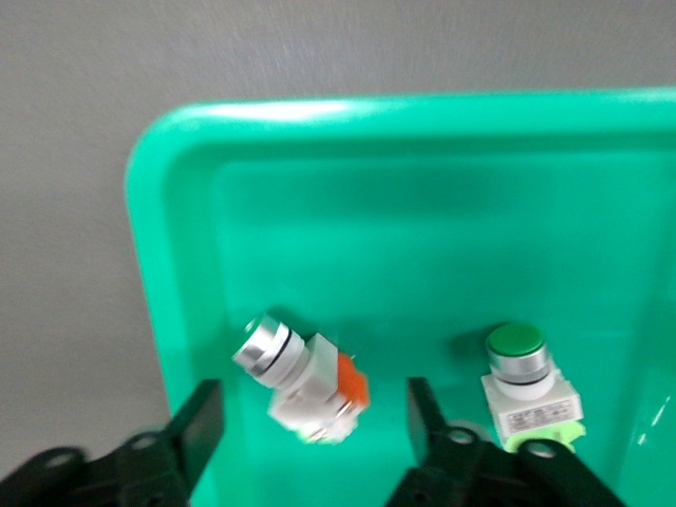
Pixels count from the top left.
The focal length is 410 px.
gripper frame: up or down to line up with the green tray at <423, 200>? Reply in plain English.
To aim directly at the green tray at <423, 200>, the end effector must shift, in its own frame, up.
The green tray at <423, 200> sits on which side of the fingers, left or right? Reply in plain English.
The green tray at <423, 200> lies to the gripper's right.
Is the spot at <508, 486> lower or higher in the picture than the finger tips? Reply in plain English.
In the picture, the spot at <508, 486> appears lower than the finger tips.
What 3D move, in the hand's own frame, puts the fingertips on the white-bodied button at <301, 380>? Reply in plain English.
To touch the white-bodied button at <301, 380>, the robot must shift its gripper 0.3 inches to the left, 0.2 inches up and 0.7 inches forward.
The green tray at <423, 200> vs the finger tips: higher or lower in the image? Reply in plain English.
In the image, the green tray at <423, 200> appears higher than the finger tips.
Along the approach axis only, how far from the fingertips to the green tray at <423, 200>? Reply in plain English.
The gripper's remaining advance to be level with the green tray at <423, 200> is 1.2 inches.
